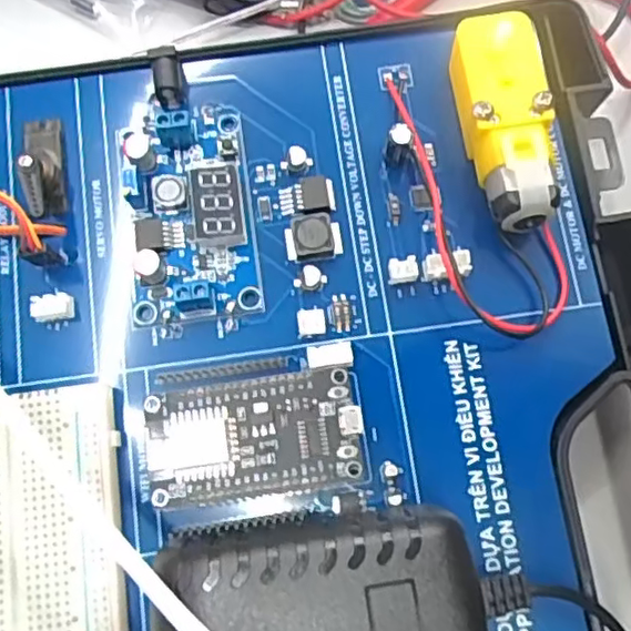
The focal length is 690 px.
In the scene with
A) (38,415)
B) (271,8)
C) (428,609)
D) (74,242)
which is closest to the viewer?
(428,609)

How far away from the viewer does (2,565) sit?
183 millimetres

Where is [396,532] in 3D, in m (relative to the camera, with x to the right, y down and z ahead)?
(0.019, 0.052, 0.163)

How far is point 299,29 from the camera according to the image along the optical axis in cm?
26.9

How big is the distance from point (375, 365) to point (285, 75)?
0.100 meters

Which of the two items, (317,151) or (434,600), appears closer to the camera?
(434,600)

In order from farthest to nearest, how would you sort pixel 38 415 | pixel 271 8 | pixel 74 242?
pixel 271 8 → pixel 74 242 → pixel 38 415

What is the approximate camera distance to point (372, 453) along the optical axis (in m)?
0.198

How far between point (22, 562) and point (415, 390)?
0.118 meters

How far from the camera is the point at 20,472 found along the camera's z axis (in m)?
0.189

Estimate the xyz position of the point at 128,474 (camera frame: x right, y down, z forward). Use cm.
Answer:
(-5.4, 4.6, 19.7)

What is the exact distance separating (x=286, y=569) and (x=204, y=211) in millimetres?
106

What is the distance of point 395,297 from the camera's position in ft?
0.682

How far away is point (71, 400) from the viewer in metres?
0.194

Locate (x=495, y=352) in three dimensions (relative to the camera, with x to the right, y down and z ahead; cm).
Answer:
(5.3, 1.1, 20.3)

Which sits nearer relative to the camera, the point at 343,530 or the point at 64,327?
the point at 343,530

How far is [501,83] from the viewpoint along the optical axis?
201 millimetres

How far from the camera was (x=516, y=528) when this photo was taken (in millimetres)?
192

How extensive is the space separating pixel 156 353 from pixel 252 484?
0.166ft

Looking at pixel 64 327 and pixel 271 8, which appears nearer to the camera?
pixel 64 327

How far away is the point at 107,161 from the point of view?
219mm
